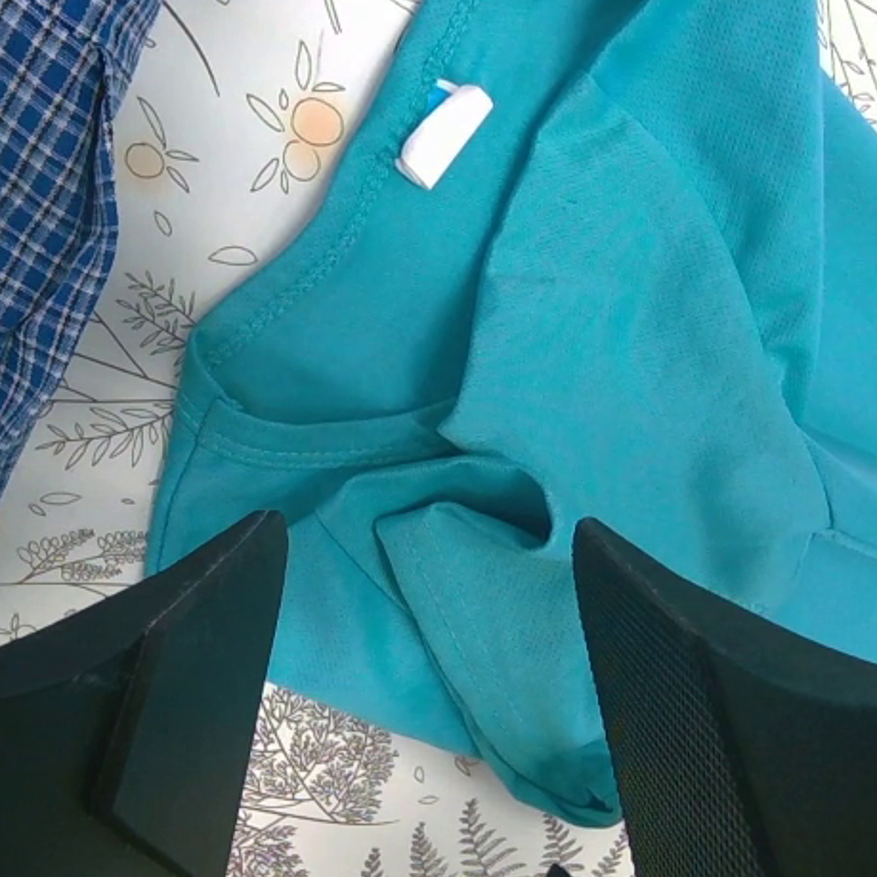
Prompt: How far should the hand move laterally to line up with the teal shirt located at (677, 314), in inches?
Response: 2.9 in to the right

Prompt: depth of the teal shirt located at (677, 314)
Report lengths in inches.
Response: 8.7 in

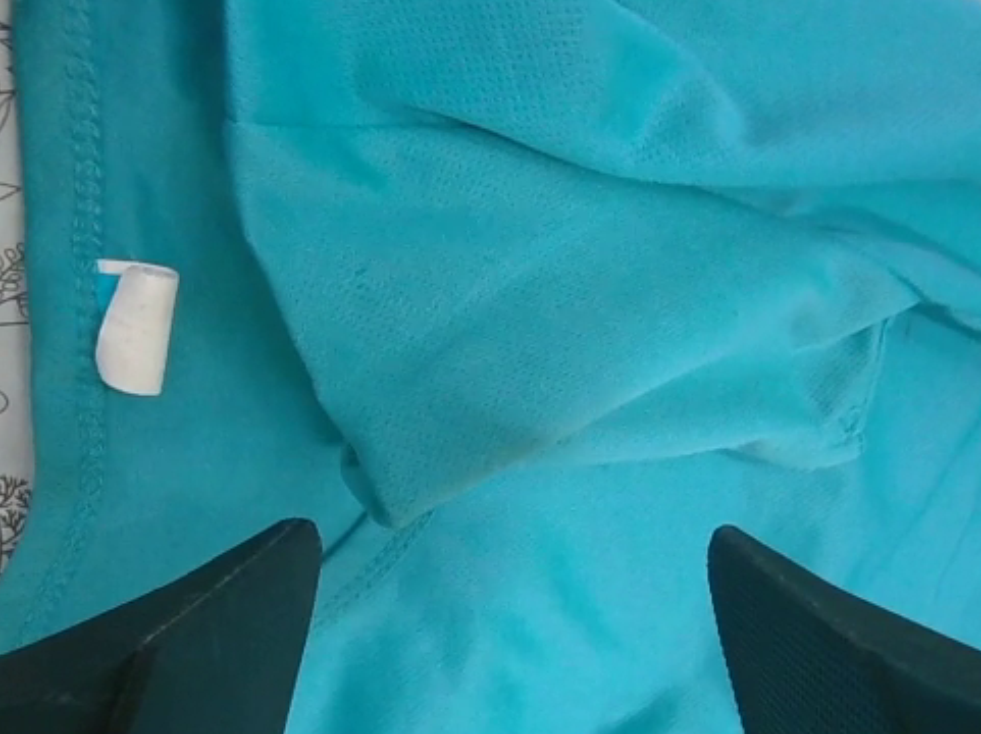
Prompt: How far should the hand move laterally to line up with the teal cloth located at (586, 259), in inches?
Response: 0.6 in to the right

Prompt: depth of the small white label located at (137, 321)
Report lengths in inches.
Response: 5.7 in

